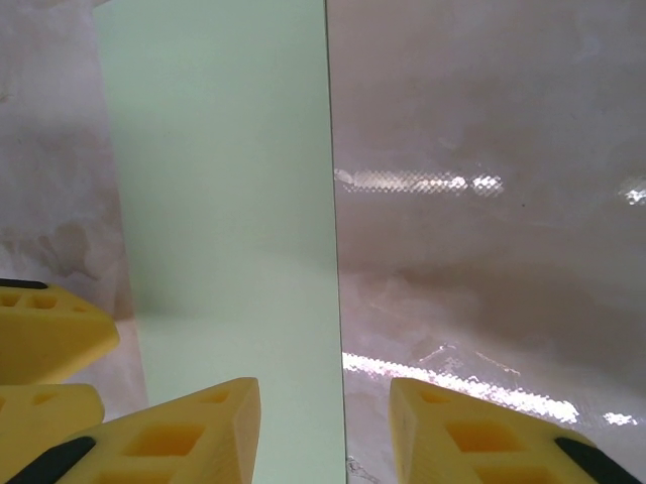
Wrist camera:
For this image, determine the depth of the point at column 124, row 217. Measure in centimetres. I'd say 16.1 centimetres.
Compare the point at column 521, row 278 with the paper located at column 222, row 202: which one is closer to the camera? The point at column 521, row 278 is nearer.
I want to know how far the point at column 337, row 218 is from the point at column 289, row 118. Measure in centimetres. Around 3.3 centimetres, point to point.
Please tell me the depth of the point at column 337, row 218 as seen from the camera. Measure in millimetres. It's roughly 119 millimetres from the lens.
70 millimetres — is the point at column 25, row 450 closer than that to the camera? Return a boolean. false
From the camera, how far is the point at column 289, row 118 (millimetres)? 119 millimetres, roughly.
